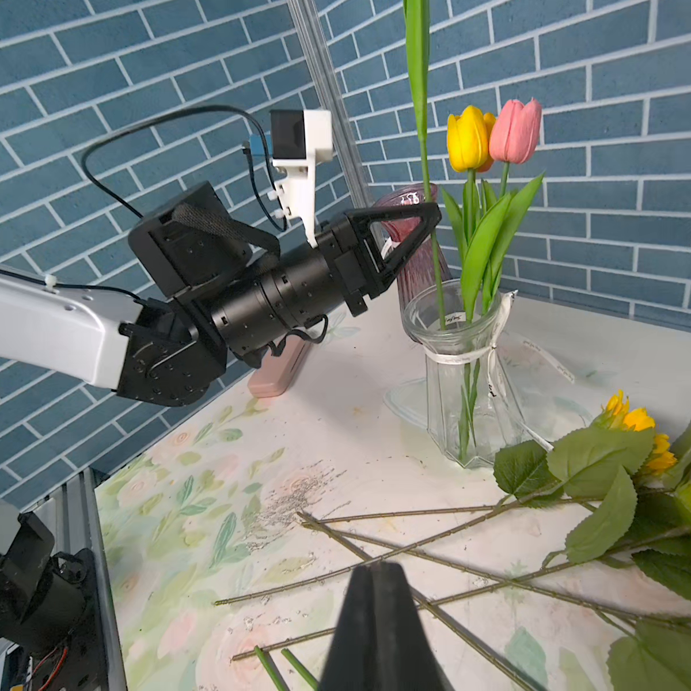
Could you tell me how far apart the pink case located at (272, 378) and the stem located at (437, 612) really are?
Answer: ~43.5 centimetres
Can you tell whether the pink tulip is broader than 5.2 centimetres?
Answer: no
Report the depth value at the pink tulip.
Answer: ~28.9 centimetres
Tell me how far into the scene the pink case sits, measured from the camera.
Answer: ~67.2 centimetres
